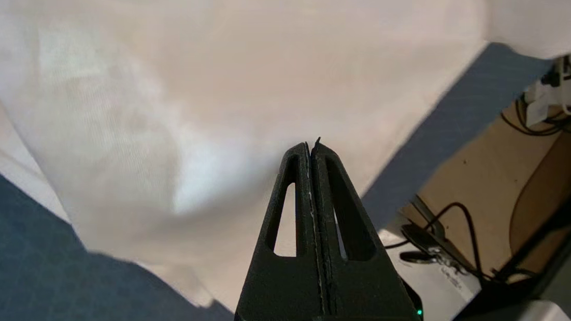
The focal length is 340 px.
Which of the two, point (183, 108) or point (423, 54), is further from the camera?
point (423, 54)

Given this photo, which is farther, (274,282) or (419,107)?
(419,107)

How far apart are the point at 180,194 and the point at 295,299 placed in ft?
0.25

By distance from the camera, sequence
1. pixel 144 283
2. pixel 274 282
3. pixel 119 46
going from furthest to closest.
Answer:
pixel 144 283 > pixel 119 46 > pixel 274 282

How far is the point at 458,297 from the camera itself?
599 mm

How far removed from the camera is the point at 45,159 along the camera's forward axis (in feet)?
0.38

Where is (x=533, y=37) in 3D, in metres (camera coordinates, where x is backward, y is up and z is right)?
(-0.169, 0.061, 0.123)

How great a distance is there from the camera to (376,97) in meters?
0.16

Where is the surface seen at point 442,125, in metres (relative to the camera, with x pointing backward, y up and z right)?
(-0.227, 0.023, 0.105)

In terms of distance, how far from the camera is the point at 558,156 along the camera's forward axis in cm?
96.3

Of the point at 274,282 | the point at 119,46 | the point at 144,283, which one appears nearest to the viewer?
the point at 274,282

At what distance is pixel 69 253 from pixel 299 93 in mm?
124

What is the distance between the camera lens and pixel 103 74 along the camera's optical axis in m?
0.12

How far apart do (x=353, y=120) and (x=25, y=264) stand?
0.16 m

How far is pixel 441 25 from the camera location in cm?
16.4

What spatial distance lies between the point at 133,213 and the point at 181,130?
0.04 meters

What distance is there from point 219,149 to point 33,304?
0.10m

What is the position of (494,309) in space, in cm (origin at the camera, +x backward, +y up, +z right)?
(-28.7, -12.8, 17.9)

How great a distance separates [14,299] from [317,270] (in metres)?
0.14

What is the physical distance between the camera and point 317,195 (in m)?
0.10

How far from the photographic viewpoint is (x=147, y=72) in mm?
126

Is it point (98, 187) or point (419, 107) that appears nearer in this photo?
point (98, 187)

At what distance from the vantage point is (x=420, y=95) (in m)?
0.17
